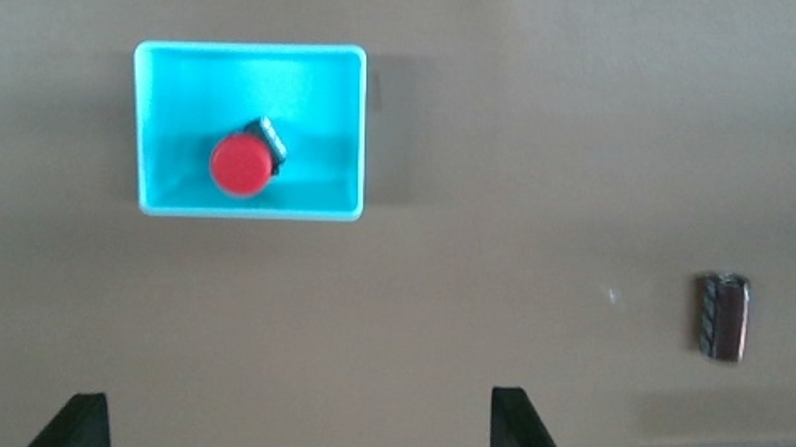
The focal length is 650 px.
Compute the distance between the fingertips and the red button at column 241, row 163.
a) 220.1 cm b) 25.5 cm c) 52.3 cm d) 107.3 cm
b)
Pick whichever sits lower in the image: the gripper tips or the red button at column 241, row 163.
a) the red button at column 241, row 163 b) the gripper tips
b)
